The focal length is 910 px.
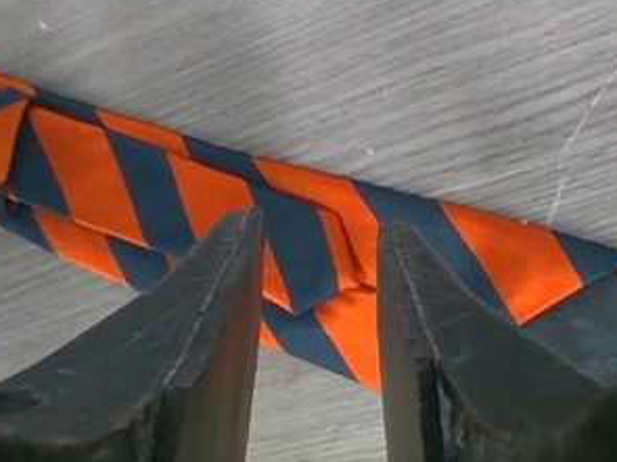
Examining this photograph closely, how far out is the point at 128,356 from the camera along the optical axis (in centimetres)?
9.1

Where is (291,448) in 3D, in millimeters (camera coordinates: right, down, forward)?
(-5, 73, 317)

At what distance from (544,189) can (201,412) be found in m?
0.193

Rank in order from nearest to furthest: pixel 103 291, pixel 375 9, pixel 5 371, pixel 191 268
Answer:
pixel 191 268 < pixel 375 9 < pixel 103 291 < pixel 5 371

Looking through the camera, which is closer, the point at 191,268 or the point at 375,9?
the point at 191,268

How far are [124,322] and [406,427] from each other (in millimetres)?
33

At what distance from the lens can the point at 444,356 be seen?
3.56 inches

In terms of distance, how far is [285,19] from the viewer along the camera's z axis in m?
0.288

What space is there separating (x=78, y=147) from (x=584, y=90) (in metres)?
0.171

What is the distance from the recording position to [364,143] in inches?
11.24

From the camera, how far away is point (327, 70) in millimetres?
286

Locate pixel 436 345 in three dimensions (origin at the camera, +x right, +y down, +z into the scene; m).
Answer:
(0.013, 0.012, 0.094)

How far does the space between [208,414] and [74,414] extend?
2.7 centimetres

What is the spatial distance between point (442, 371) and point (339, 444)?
0.230 metres

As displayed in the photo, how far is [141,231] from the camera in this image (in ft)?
1.019

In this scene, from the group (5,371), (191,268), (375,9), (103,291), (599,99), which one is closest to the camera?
(191,268)

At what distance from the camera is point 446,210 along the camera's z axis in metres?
0.276

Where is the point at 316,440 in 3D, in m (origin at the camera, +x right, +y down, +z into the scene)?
(0.003, 0.070, 0.313)

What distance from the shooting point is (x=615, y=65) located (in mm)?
252

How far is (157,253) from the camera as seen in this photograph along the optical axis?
316mm

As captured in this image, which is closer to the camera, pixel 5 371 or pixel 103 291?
pixel 103 291

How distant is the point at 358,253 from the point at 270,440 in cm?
7.8
